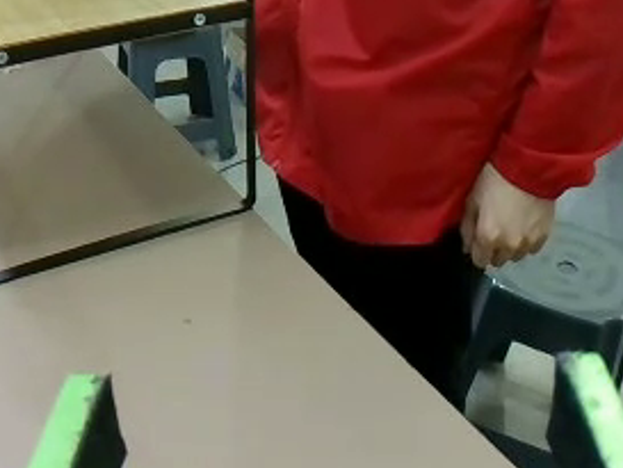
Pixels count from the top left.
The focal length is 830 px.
Compute the depth of the spot at pixel (261,311) in camera coordinates. A rough figure will do. Spell it out. -> twenty inches
The spot at pixel (51,263) — depth? A rough figure will do. Spell it out. -> twenty-one inches
Does the camera see the spot at pixel (119,211) from a shorter distance than the spot at pixel (605,190)? Write 1 for yes and 0 for no. -> 1
How far does the camera sit from the spot at pixel (5,224)? A rough figure will do. Spell it out. -> twenty-three inches
How much distance separates the camera from the spot at pixel (599,108)? A rough figure will do. Spell it out. -> twenty-two inches
